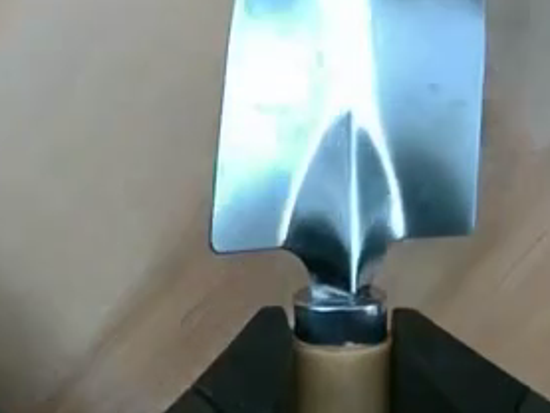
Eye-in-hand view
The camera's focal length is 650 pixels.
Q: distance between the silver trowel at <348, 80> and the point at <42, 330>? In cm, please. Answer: Approx. 6.5 cm.
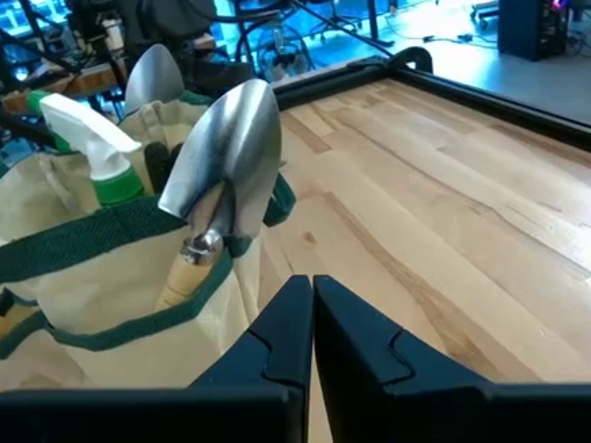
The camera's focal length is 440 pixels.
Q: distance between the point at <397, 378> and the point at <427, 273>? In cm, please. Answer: Approx. 28.4 cm.
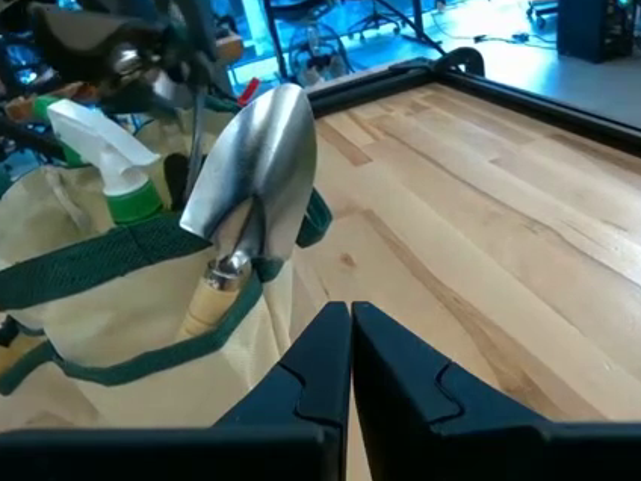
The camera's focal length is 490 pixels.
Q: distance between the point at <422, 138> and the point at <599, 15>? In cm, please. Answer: Approx. 314.1 cm.
